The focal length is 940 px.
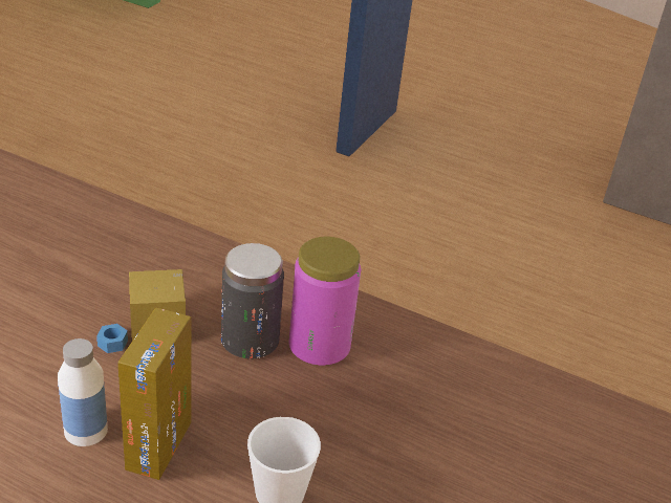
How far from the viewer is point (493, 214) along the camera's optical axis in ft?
8.699

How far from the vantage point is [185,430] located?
3.455 ft

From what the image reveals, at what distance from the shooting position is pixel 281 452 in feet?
3.303

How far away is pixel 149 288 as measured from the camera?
1139 mm

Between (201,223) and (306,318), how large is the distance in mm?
1418

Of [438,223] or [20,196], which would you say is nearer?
[20,196]

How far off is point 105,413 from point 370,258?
145.8cm

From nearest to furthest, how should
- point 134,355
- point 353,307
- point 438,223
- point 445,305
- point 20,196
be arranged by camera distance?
point 134,355
point 353,307
point 20,196
point 445,305
point 438,223

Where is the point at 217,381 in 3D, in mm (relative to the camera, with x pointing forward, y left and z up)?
(1126, 141, -156)

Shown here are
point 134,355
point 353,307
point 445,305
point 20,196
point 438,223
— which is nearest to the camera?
point 134,355

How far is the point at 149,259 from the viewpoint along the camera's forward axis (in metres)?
1.300

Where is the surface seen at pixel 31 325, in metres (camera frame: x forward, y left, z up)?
(1.175, 0.378, -0.092)

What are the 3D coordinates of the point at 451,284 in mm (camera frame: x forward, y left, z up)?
(2381, -293, -83)

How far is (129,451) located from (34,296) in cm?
32.6

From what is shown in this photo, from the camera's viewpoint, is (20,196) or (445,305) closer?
(20,196)

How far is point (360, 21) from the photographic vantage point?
256.9 cm

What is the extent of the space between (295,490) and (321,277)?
24.6 cm

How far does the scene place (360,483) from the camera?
102.4cm

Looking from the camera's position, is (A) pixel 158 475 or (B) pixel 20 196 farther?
(B) pixel 20 196

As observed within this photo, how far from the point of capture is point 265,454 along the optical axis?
99.9 cm

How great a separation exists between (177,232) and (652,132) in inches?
65.33

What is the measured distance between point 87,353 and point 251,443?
0.631ft

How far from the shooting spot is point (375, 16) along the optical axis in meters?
2.618
